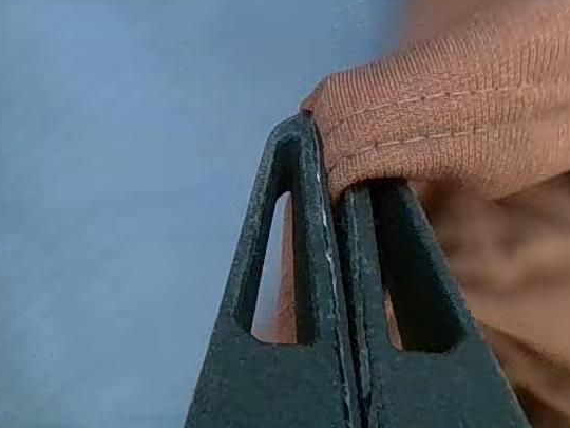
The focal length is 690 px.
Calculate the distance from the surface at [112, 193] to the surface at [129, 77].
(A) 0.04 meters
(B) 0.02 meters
A
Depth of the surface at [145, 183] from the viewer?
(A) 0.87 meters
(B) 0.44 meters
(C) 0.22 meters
C
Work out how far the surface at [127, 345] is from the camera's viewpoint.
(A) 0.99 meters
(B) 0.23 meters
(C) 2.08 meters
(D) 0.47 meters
B
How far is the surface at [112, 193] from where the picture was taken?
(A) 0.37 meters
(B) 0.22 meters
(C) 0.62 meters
B
